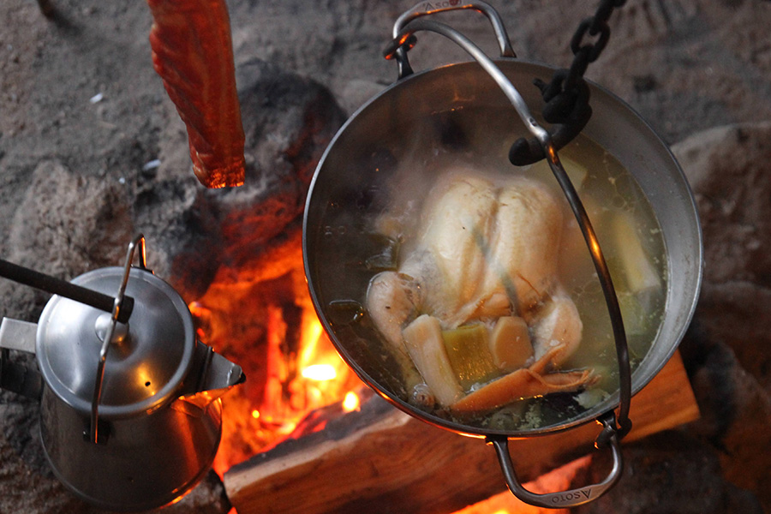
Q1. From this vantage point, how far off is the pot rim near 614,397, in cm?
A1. Somewhere near 58.6 cm.

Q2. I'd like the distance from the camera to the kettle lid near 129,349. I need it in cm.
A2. Maybe 53.1 cm.

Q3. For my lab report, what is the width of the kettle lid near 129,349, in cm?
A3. Best guess: 10.9 cm.

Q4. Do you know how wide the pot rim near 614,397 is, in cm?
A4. Something like 28.9 cm.

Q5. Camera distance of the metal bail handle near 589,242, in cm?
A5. It's 49.1 cm away.

